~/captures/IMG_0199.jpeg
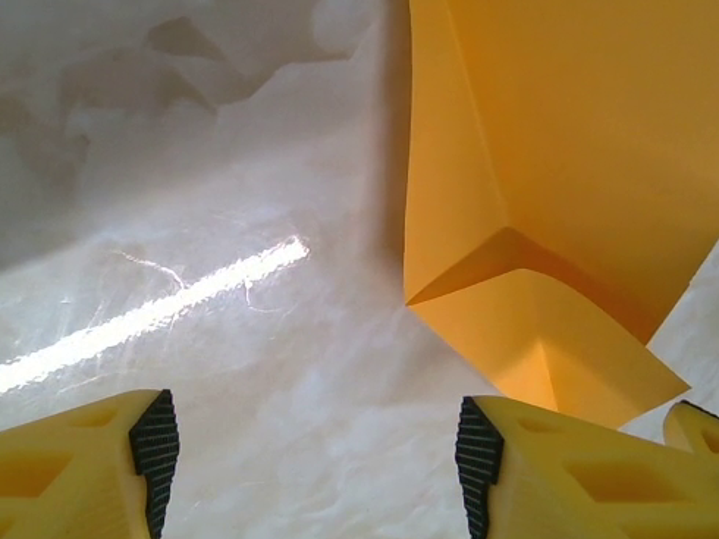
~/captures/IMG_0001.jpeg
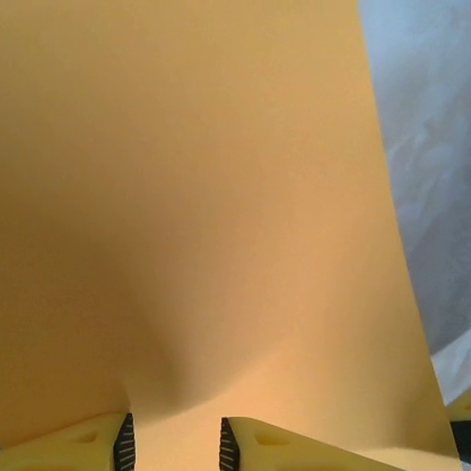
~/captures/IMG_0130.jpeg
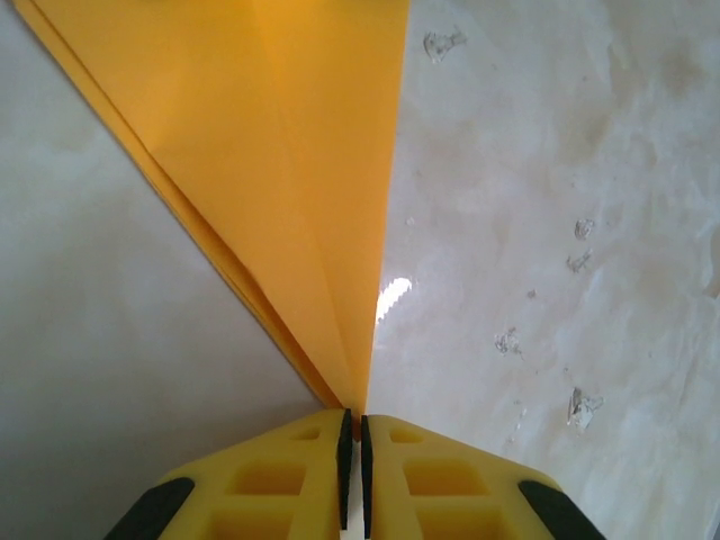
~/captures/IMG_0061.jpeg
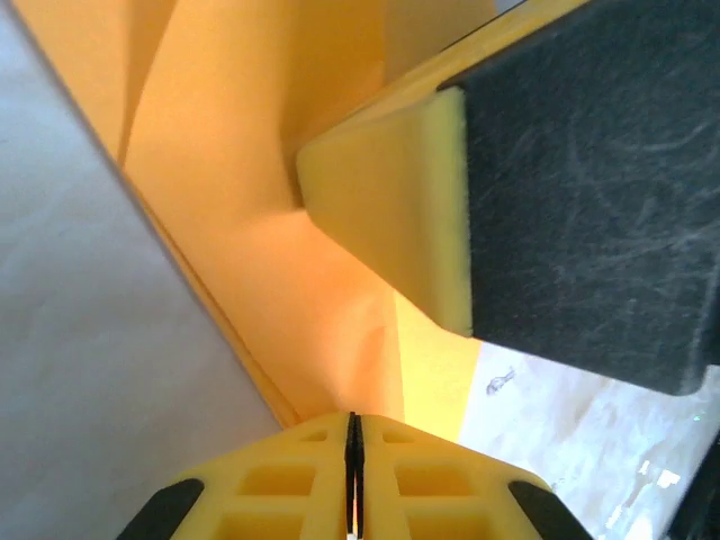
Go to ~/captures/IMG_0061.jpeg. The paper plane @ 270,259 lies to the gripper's left.
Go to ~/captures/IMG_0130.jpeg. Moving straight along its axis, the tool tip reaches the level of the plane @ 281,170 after 1.8 centimetres.
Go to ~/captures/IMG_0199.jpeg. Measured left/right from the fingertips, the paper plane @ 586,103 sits 6.3 centimetres to the right.
